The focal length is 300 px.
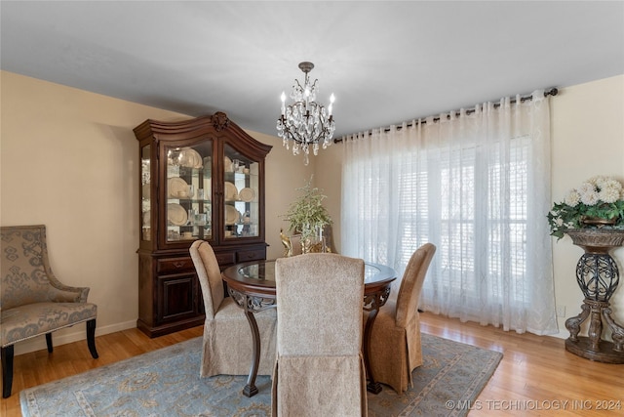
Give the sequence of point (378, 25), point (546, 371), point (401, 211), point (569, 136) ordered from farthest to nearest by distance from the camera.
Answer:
point (401, 211) → point (569, 136) → point (546, 371) → point (378, 25)

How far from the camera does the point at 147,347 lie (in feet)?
9.04

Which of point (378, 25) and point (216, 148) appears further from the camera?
point (216, 148)

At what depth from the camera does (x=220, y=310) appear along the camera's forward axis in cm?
227

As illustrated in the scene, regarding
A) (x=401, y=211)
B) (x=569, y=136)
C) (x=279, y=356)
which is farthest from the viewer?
(x=401, y=211)

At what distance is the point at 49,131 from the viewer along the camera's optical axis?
2729 millimetres

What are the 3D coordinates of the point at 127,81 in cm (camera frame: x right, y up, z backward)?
(-166, 114, -270)

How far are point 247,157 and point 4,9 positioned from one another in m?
2.30

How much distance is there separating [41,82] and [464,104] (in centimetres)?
420

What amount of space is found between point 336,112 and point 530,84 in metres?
1.92

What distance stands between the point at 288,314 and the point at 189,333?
80.6 inches

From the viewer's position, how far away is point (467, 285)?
3420mm

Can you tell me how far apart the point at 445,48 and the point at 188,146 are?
2597 millimetres

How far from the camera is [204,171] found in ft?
11.2

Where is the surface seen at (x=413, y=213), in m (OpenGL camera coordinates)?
(1.31, -0.06, -3.86)

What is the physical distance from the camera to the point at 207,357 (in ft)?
7.17

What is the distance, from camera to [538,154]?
2.97 metres

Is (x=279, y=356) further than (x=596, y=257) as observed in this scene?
No

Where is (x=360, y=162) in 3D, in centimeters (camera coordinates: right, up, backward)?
(71, 67, -441)

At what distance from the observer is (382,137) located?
4.14m

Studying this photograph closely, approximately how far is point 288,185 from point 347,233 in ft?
4.02

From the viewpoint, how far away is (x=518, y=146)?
10.2 ft

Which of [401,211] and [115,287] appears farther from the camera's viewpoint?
[401,211]
